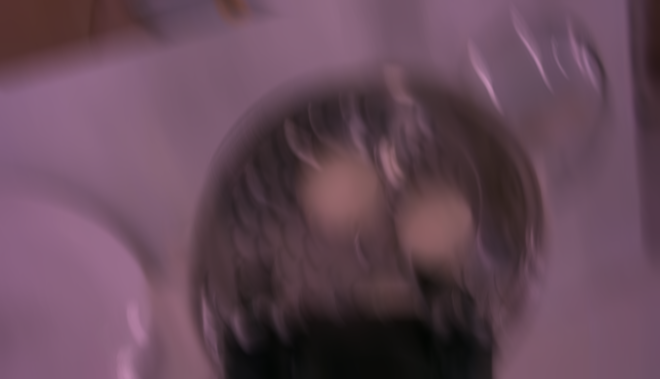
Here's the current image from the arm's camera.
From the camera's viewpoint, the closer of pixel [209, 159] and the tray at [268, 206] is the tray at [268, 206].
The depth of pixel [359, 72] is 45.3cm.
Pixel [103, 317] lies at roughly 42.0cm from the camera.
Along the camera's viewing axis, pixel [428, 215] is 31.2cm out.
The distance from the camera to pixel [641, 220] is 63.4cm.
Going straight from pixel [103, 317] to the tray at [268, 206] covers 29.3cm.
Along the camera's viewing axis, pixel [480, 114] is 27.7cm out.
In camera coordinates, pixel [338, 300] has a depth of 34.8cm.
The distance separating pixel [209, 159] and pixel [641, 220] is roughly 77.1cm.
